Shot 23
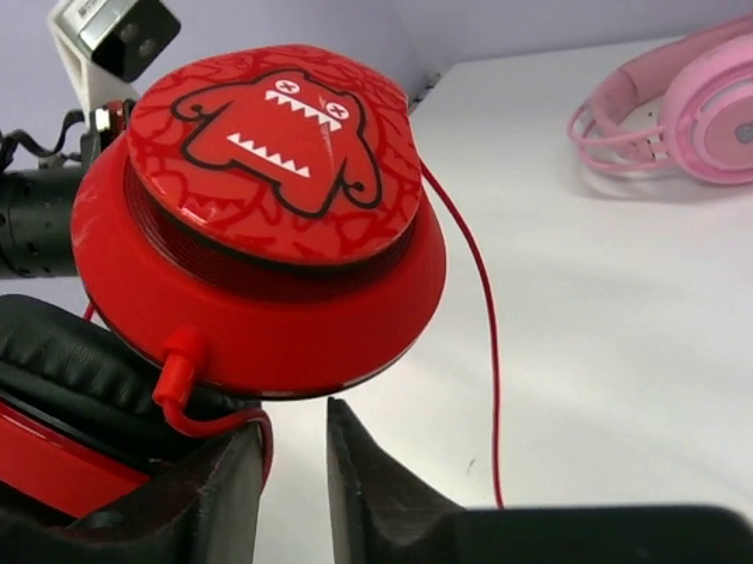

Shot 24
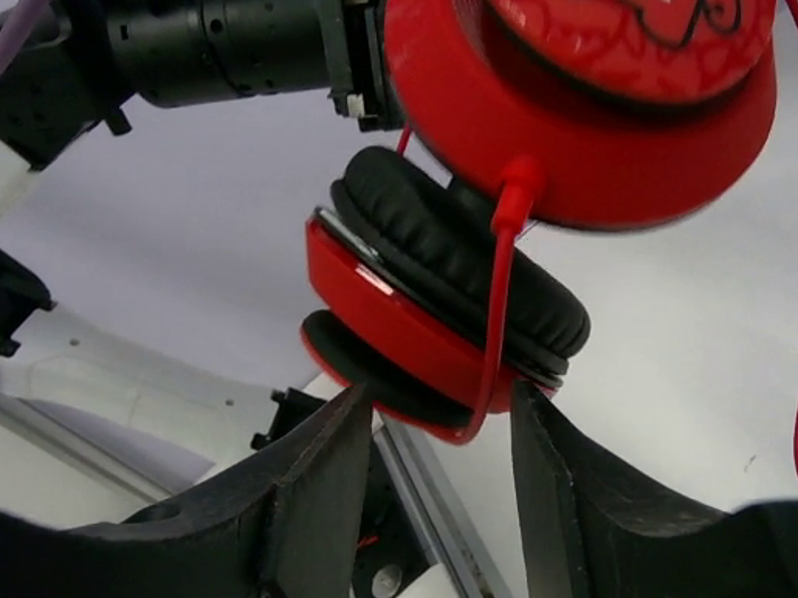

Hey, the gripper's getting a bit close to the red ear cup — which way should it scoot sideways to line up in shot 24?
right
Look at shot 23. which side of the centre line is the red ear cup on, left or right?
left
